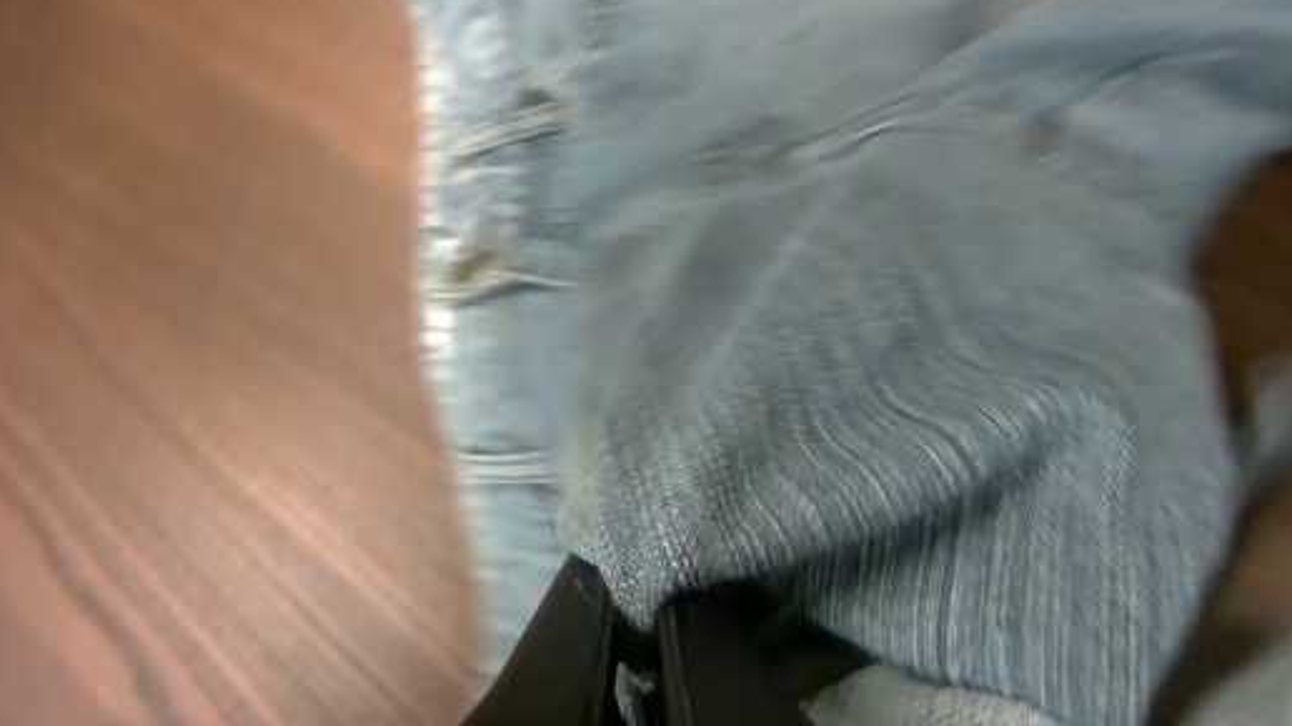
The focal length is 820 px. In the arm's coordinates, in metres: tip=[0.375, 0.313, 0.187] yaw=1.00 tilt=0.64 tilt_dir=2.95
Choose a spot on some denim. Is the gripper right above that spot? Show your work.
Denim: pixel (867, 76)
Where the gripper would land: (805, 461)
Gap right in the image ≈ 0.027 m
Gap up in the image ≈ 0.125 m
Image right, in the arm's axes = (cos(yaw), sin(yaw)) = (cos(1.00), sin(1.00)) = (0.540, 0.841)
Image up, in the arm's axes = (-sin(yaw), cos(yaw)) = (-0.841, 0.540)
Move = gap right × image right + gap up × image up = 0.027 × (0.540, 0.841) + 0.125 × (-0.841, 0.540) = (-0.091, 0.090) m
Goal = tip + move = (0.375, 0.313) + (-0.091, 0.090) = (0.284, 0.403) m
Distance to move = √((-0.091)² + 0.090²) = 0.128 m
Lined up (within 0.02 m)? 0.128 ≥ 0.02, so no
